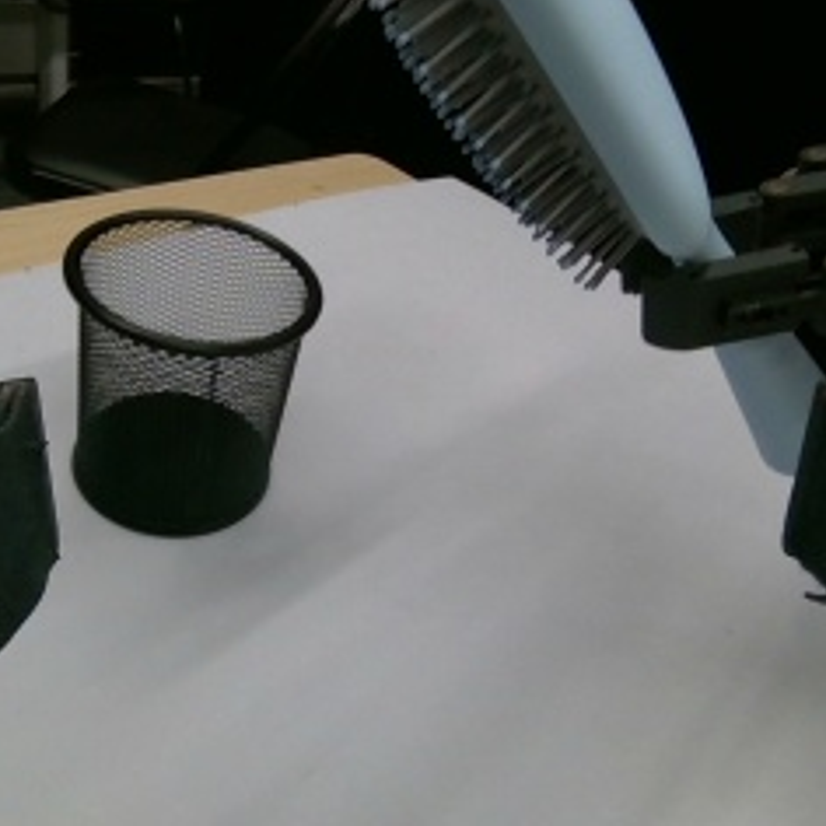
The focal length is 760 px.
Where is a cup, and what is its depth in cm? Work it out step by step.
Position in the image: (197, 295)
Edges: (192, 211), (192, 533)
Apparent span = 533 - 211 = 322 px
Real span ≈ 12.7 cm
Distance = focal length * real span / apparent span = 760 * 12.7 / 322 = 30.0 cm
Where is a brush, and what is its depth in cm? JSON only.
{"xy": [533, 64], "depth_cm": 16.1}
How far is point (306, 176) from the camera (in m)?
0.65
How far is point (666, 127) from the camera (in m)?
0.16
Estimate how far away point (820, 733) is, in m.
0.31
